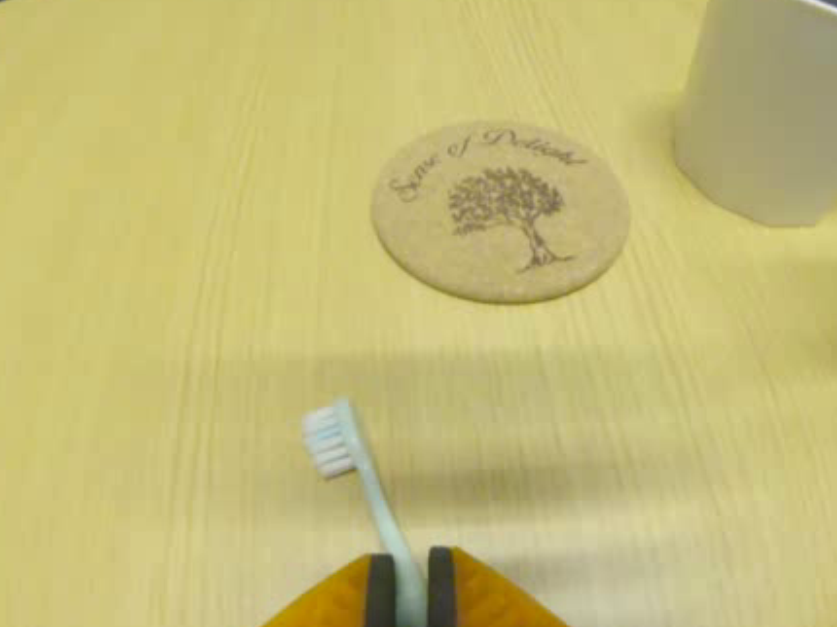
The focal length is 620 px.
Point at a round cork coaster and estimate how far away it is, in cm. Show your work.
Location: (501, 203)
Edges: (372, 212), (629, 212)
Size in the image = 629 - 372 = 257 px
Actual size ≈ 9.8 cm
Depth = focal length × actual size / size in the image = 620 × 9.8 / 257 = 23.6 cm
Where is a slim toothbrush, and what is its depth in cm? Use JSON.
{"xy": [337, 446], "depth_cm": 17.6}
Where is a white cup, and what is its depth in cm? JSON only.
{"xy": [812, 37], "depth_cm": 15.4}
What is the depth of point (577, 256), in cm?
21.4
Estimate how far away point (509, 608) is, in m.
0.115
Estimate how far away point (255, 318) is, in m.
0.208
